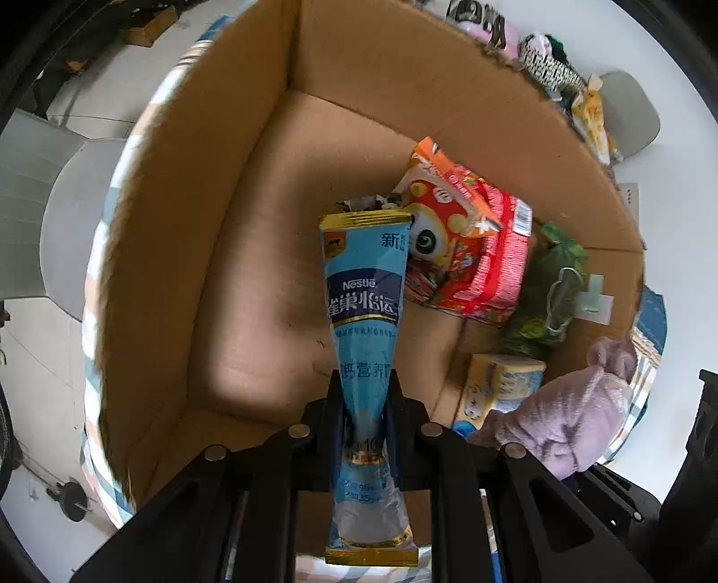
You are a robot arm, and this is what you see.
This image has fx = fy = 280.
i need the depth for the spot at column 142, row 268 7.4 cm
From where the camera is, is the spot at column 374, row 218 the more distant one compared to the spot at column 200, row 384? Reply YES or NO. NO
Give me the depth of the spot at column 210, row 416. 15.9 cm
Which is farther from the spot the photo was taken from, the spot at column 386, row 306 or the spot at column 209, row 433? The spot at column 209, row 433
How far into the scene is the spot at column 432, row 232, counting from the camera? 14.3 cm
